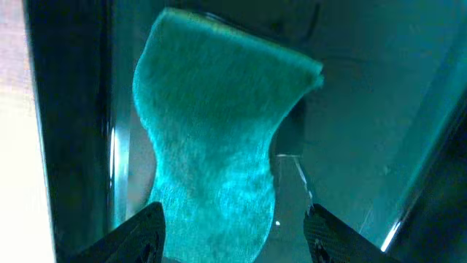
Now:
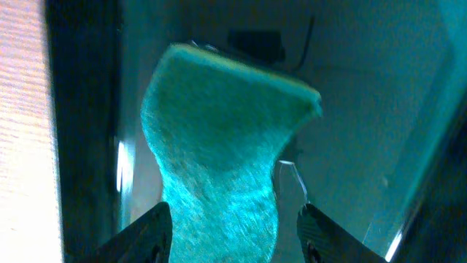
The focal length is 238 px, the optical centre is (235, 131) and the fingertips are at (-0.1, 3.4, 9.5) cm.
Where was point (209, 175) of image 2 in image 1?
[203, 151]
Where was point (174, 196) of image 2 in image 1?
[167, 172]
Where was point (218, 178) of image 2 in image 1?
[213, 154]
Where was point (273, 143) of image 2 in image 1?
[272, 118]
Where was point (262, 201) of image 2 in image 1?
[258, 181]
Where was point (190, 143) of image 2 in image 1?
[183, 117]
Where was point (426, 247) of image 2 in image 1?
[424, 235]
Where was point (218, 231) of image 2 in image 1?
[212, 209]
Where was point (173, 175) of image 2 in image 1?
[166, 152]
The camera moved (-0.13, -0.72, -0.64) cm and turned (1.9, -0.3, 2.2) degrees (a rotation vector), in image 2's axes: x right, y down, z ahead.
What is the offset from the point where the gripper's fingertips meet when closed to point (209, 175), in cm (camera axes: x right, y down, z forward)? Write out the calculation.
Same point in image 1: (203, 151)
Lens distortion: small
Without the rotation = (203, 151) rotated by (-1.9, 0.3, -2.2) degrees = (205, 160)
Shift in y = 160 - 175 = -15 px
Pixels from centre = 160 - 131 = 29 px
Depth = (focal length * move down - pixels from centre * move ahead) / shift = (238 * (-0.72) - 29 * (-0.64)) / (-15) = (-171.36 - (-18.56)) / (-15) = -152.8 / (-15) = 10.2 cm
Right of the camera = (x - centre x) * depth / focal length = (209 - 235) * 10.2 / 238 = -1.1 cm
Down from the camera = (y - centre y) * depth / focal length = (175 - 131) * 10.2 / 238 = 1.9 cm
From the fingertips = (right, down, depth) - fingertips = (-1.1, 1.9, 10.2) - (-0.1, 3.4, 9.5) = (-1.0, -1.5, 0.7) cm
Between the fingers? maybe
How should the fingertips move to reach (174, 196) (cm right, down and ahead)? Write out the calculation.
Same point in image 1: (167, 172)
Lens distortion: small
Without the rotation = (167, 172) rotated by (-1.9, 0.3, -2.2) degrees = (170, 183)
Shift in y = 183 - 196 = -13 px
Pixels from centre = 183 - 131 = 52 px
Depth = (focal length * move down - pixels from centre * move ahead) / shift = (238 * (-0.72) - 52 * (-0.64)) / (-13) = (-171.36 - (-33.28)) / (-13) = -138.08 / (-13) = 10.6 cm
Right of the camera = (x - centre x) * depth / focal length = (174 - 235) * 10.6 / 238 = -2.7 cm
Down from the camera = (y - centre y) * depth / focal length = (196 - 131) * 10.6 / 238 = 2.9 cm
From the fingertips = (right, down, depth) - fingertips = (-2.7, 2.9, 10.6) - (-0.1, 3.4, 9.5) = (-2.6, -0.5, 1.1) cm
Between the fingers? maybe
